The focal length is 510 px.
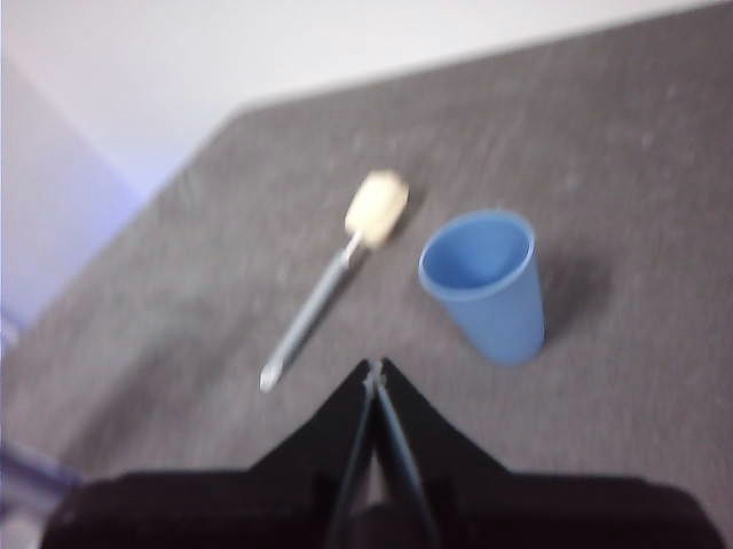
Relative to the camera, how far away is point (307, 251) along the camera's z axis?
64.3 cm

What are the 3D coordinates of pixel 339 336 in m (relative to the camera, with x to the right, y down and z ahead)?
(-0.036, 0.065, 0.519)

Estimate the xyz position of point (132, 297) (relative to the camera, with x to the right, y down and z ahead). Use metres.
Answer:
(-0.350, 0.036, 0.747)

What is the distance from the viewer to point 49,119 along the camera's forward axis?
136.6cm

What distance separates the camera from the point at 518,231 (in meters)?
0.37

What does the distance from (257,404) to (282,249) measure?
22.9 cm

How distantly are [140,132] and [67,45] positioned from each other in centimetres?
24.0

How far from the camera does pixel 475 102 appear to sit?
0.71 meters

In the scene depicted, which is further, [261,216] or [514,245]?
[261,216]

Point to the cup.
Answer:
(487,280)

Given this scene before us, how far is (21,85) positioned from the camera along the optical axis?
1.30 metres

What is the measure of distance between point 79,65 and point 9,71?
225 millimetres

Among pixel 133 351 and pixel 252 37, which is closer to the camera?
pixel 133 351

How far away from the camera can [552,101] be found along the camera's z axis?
0.63 meters

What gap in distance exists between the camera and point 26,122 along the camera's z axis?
1.33 m

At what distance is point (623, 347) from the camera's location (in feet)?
1.26

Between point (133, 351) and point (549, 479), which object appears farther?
point (133, 351)

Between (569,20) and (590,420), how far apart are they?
0.58 meters
